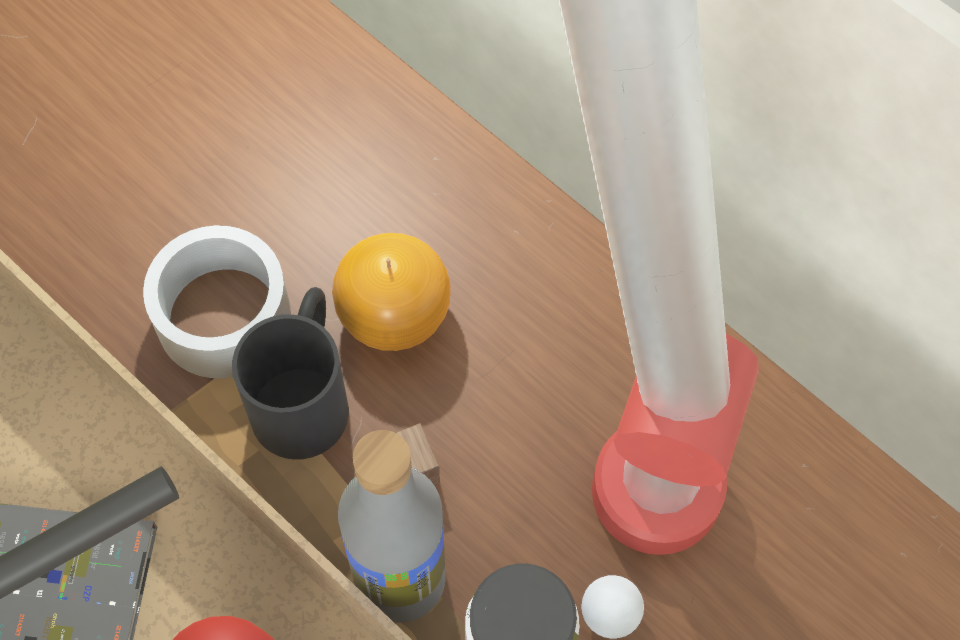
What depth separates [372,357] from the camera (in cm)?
105.4

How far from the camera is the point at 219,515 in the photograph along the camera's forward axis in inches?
39.39

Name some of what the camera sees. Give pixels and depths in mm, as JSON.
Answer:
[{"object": "bottle", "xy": [393, 529], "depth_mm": 825}]

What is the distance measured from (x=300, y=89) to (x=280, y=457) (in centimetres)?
30.0

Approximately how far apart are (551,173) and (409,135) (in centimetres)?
29.3

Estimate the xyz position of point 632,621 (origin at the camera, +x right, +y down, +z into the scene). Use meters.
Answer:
(0.096, 0.190, 0.943)

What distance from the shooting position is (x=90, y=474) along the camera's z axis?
101.2cm

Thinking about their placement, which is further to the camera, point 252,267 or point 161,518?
point 252,267

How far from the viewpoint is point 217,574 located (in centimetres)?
98.3

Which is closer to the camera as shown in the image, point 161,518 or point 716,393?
point 716,393

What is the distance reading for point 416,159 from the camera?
3.684 feet

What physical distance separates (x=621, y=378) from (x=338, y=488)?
0.21 metres

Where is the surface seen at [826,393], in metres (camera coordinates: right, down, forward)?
(0.301, 0.064, 1.302)

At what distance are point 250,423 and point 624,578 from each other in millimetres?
269

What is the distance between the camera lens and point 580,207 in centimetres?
110.6

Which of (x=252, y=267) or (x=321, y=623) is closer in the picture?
(x=321, y=623)

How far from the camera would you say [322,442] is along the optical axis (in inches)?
39.56

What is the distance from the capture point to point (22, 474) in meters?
1.01
